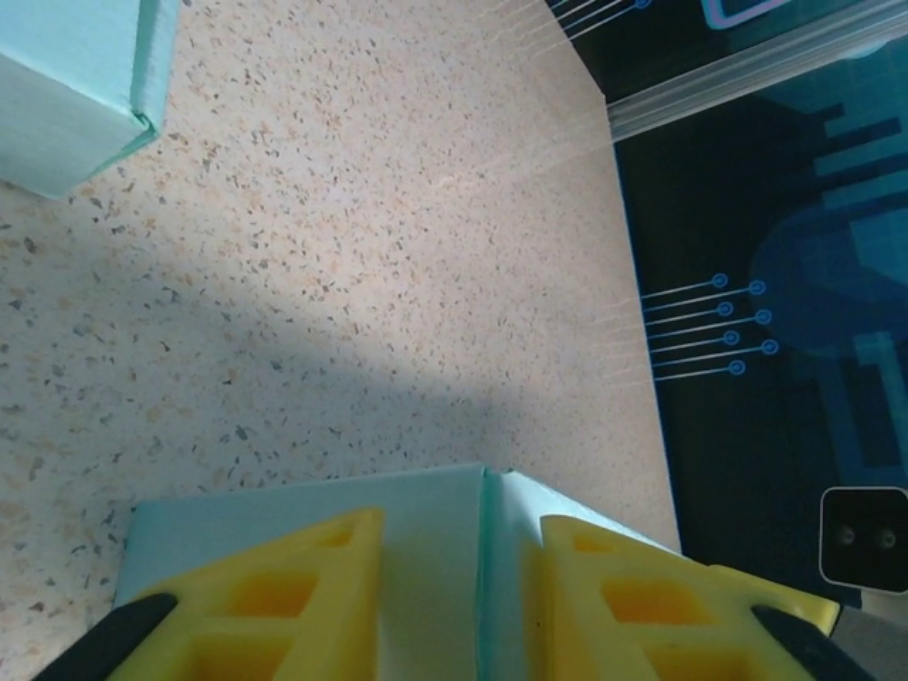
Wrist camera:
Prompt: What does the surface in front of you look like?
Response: It is a pale surface speckled with small brown and grey flecks.

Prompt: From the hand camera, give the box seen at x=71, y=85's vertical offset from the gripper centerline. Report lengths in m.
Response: up 0.069 m

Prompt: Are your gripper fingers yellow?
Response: Yes, my gripper fingers are yellow.

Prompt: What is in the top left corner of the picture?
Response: A pale turquoise box

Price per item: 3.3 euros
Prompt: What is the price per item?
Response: The price per item is 3.3 euros.

